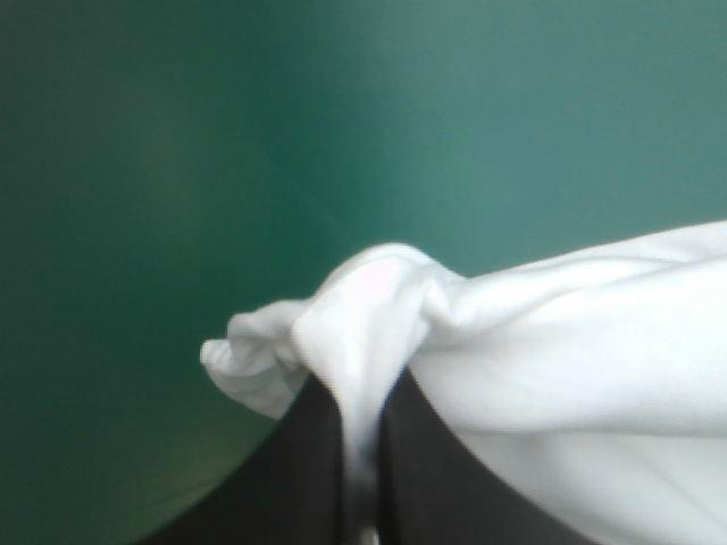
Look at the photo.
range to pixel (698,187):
21.3 centimeters
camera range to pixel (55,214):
26.0 centimeters
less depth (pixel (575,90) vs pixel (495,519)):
Pixel (495,519)
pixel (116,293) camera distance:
24.7 centimeters
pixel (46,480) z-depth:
23.8 centimeters
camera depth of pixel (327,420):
8.8 centimeters
